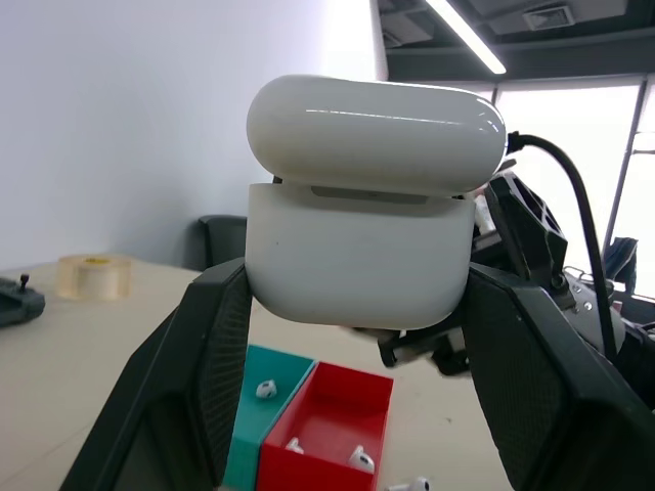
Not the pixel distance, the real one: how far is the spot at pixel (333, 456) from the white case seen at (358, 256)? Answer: Best guess: 12 inches.
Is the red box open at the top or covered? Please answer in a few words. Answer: Open at the top
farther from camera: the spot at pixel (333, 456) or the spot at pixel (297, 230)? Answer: Looks like the spot at pixel (333, 456).
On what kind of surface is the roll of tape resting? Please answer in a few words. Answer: A pale tabletop
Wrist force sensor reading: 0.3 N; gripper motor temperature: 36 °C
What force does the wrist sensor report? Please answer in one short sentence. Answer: The wrist sensor reports a force of 0.3 N.
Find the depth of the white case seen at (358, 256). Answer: The white case seen at (358, 256) sits about 3 inches away.
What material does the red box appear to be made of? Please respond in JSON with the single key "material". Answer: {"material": "plastic"}
